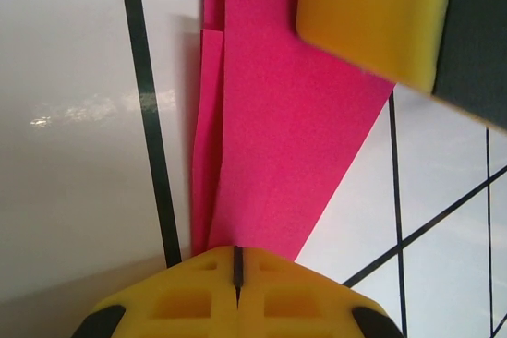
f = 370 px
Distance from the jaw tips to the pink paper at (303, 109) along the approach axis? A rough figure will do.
3 cm
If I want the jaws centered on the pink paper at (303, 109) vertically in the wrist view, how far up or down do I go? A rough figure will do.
3 cm up
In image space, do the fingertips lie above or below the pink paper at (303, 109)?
below
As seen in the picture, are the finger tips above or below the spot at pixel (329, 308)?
above
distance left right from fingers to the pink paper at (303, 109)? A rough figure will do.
2 cm to the right
